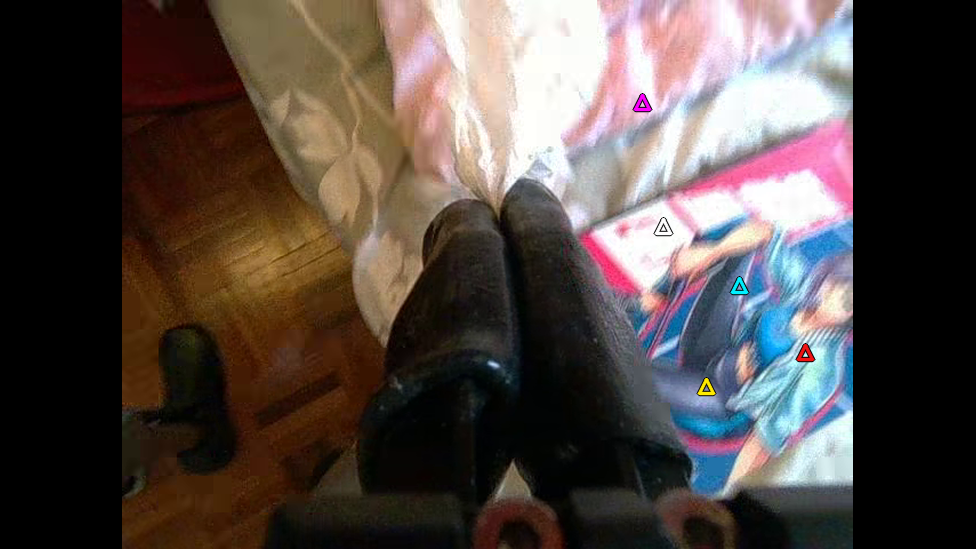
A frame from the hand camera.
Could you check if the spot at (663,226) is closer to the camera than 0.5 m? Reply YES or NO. YES
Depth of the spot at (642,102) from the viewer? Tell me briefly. The spot at (642,102) sits about 0.210 m away.
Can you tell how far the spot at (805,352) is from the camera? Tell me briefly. Somewhere near 0.232 m.
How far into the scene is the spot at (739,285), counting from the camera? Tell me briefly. It's about 0.229 m away.
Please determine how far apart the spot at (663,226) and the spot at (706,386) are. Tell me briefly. roughly 0.082 m
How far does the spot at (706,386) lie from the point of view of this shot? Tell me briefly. Around 0.224 m.
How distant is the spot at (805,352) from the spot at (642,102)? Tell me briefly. 0.153 m or so.
